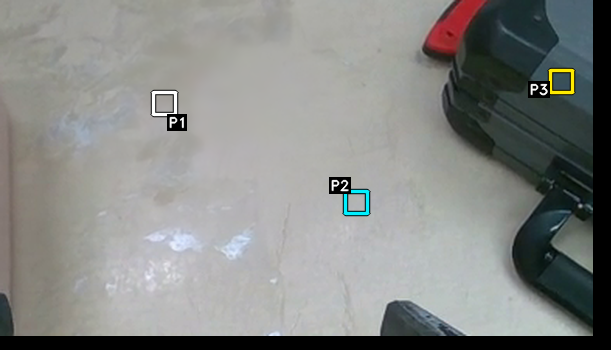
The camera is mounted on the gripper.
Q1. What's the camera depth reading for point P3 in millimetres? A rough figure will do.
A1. 374 mm

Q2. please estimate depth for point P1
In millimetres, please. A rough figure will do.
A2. 494 mm

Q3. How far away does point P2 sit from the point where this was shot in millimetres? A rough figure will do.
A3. 455 mm

